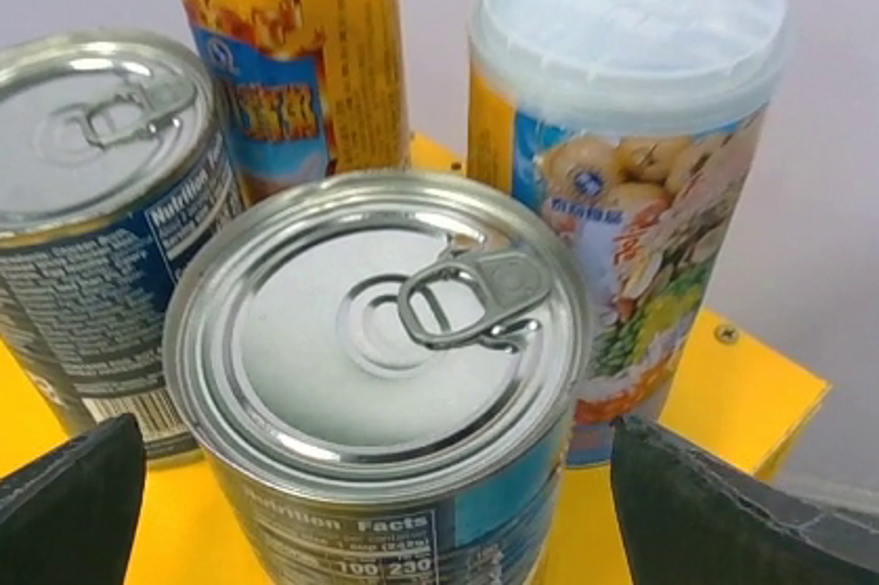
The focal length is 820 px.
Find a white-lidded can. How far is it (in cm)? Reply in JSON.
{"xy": [628, 40], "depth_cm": 16.1}
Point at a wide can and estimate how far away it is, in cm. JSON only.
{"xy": [63, 172], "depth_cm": 20.3}
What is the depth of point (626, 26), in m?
0.164
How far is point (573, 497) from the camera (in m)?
0.257
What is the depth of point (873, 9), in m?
0.368
